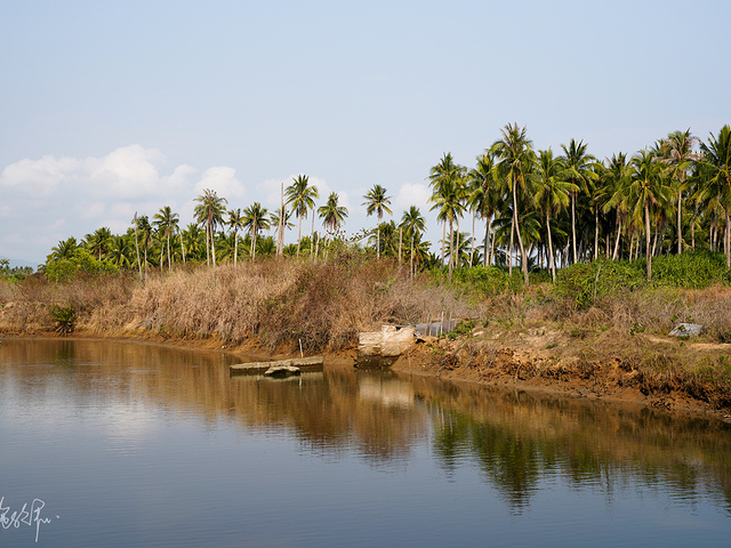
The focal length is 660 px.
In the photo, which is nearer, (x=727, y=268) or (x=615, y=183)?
(x=727, y=268)

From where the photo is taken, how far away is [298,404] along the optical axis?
25284mm

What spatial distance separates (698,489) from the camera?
14270 millimetres

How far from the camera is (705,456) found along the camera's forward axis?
55.4ft

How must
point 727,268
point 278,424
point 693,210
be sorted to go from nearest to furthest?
point 278,424
point 727,268
point 693,210

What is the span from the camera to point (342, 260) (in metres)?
41.3

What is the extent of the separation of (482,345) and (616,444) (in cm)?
1216

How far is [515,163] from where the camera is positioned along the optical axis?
2527 inches

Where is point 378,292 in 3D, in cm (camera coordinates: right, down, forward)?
(76, 109, 3815)

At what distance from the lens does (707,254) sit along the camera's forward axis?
6193 cm

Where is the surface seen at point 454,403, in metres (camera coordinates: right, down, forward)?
(3.34, 4.90, 25.01)

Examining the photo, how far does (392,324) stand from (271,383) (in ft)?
26.2

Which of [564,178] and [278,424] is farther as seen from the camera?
[564,178]

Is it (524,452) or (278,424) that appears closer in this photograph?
(524,452)

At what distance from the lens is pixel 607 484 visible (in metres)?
14.8

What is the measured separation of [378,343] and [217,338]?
632 inches

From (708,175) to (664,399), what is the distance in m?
41.4

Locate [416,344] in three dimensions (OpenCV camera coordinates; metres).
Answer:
(2.65, 3.66, 34.55)

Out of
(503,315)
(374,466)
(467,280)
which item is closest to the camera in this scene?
(374,466)

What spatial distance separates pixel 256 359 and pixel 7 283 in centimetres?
4179

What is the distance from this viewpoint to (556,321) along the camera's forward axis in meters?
29.3

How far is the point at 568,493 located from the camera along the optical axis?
46.4 ft

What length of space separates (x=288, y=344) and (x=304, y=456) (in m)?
23.2
